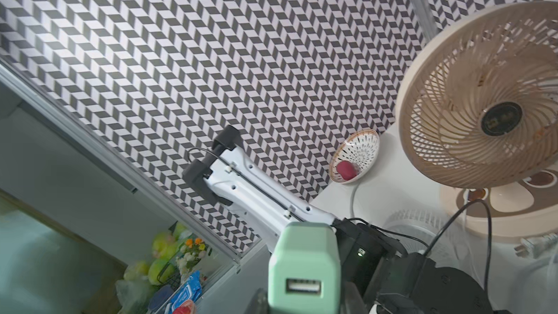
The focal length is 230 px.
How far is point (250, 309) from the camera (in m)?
0.079
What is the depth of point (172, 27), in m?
0.555
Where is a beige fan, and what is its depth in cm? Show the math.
Position in the image: (501, 92)
Edges: (499, 6), (499, 239)
Size in pixels = 239 - 6 = 233 px
Real size ≈ 31.8 cm
Distance from the camera = focal length * real size / size in pixels = 230 * 31.8 / 233 = 31.4 cm
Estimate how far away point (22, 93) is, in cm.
50.0
